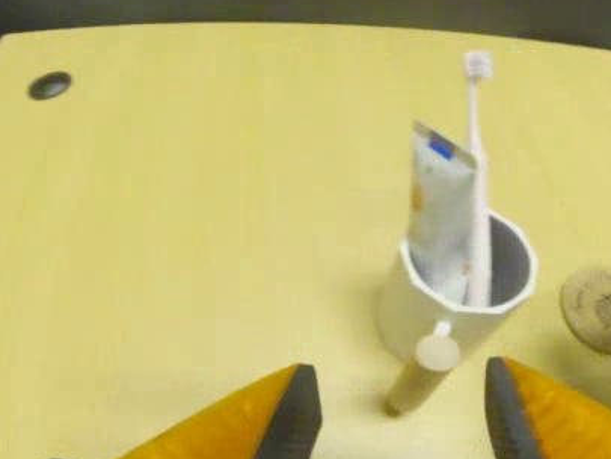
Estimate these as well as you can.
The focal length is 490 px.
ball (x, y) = no ball in view
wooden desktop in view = yes
